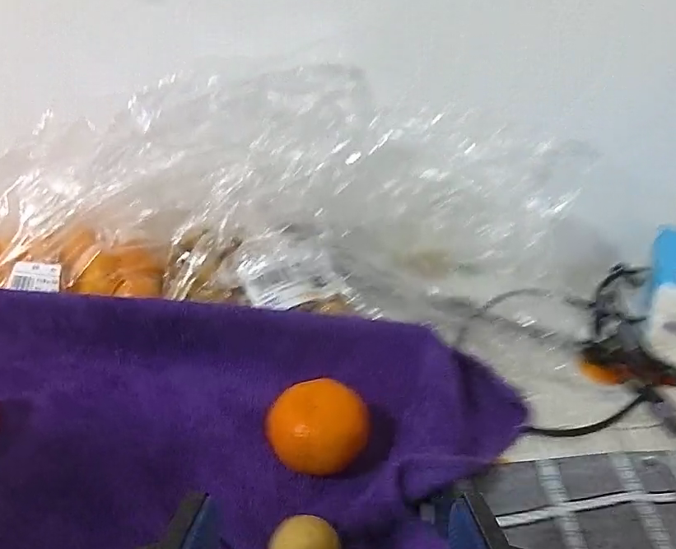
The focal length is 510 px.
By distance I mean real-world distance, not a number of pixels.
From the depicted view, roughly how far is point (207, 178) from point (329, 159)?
0.09 meters

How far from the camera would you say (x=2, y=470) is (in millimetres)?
192

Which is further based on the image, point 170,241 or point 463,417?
point 170,241

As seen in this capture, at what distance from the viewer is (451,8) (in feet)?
1.11

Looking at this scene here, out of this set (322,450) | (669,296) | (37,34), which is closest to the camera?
(322,450)

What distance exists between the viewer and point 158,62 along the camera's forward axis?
35.0cm

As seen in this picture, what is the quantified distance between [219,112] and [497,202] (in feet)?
0.66

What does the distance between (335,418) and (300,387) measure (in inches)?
0.83

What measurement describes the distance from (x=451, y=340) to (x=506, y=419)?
0.07m

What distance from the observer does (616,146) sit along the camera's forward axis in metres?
0.38

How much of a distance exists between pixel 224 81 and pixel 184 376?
0.22 m

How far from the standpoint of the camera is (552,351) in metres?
0.29

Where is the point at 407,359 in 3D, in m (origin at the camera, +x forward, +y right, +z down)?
(0.243, 0.034, 0.041)

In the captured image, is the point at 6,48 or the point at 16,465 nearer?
the point at 16,465

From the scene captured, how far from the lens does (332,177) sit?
0.32 meters

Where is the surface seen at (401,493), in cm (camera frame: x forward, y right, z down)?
(17.0, 2.3, 7.8)

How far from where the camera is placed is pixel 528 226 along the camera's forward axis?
329 mm

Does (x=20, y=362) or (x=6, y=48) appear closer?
(x=20, y=362)

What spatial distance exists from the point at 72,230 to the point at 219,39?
174 mm

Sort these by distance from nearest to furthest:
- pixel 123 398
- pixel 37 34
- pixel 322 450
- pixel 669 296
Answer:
1. pixel 322 450
2. pixel 123 398
3. pixel 669 296
4. pixel 37 34

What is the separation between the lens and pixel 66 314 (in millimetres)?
269

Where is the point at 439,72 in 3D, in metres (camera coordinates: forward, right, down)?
(0.360, 0.075, -0.156)

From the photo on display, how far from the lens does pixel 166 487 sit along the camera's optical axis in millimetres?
195
